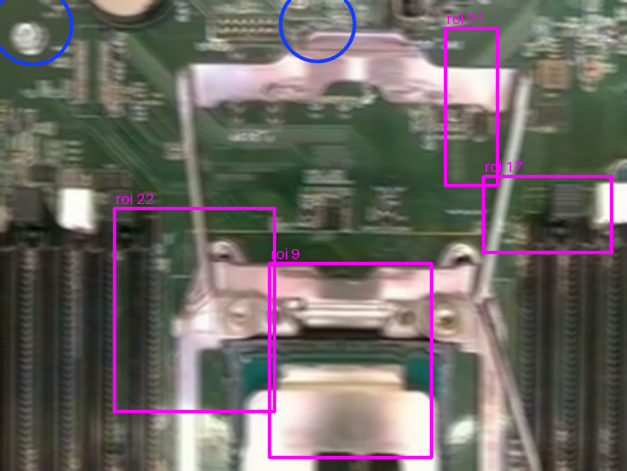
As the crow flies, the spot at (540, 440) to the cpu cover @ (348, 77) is 4 inches.
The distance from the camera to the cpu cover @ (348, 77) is 7 inches.
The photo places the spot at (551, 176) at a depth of 7 inches.
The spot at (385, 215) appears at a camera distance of 7 inches.
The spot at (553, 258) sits 7 inches from the camera.
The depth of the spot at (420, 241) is 7 inches.
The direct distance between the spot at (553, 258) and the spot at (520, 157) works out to 1 inch.
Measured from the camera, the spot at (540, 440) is 7 inches away.
